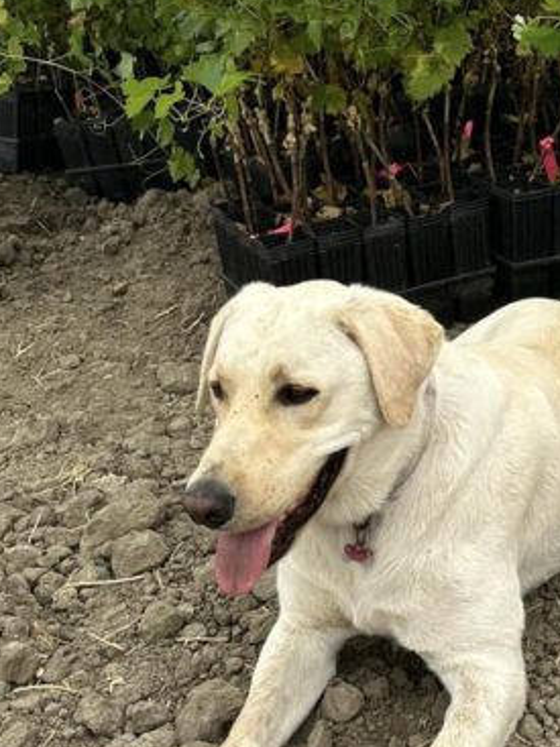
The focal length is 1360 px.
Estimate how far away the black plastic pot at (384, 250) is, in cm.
463.1
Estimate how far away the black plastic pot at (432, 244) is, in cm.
469.9
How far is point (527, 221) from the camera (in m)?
4.762
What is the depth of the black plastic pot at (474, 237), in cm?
476.2
